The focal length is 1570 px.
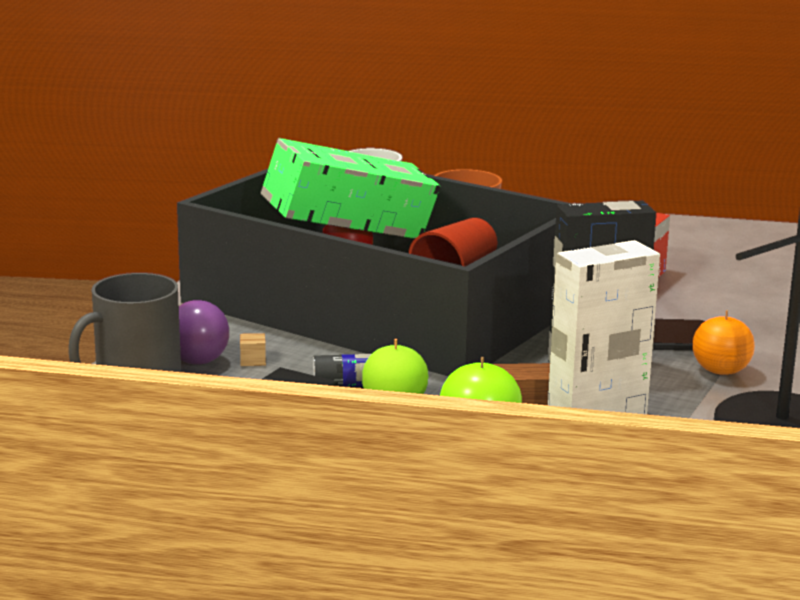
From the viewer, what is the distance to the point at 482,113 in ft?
13.63

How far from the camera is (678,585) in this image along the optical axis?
1099 millimetres

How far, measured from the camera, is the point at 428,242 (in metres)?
1.74

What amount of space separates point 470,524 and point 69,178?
11.076 feet

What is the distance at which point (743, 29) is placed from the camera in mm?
4020

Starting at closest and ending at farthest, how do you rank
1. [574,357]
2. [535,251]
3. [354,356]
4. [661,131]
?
1. [574,357]
2. [354,356]
3. [535,251]
4. [661,131]

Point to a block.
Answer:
(252, 349)

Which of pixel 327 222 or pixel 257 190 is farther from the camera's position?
pixel 257 190

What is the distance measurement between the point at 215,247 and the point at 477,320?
327 mm

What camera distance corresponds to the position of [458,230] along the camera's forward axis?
1714 mm

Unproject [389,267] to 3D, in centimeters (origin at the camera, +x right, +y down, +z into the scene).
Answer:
(-1.1, -3.4, 162.4)

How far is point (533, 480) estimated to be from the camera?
109.0cm

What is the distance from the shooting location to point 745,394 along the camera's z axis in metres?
1.56

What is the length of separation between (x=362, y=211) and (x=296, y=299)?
0.14 meters

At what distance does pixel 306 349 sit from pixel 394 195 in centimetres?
21.8

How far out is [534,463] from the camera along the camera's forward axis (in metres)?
1.09

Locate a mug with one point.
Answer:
(133,323)

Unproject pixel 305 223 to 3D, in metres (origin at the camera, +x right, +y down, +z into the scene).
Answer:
(-0.118, -0.096, 1.968)

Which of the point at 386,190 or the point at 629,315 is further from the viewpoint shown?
the point at 386,190
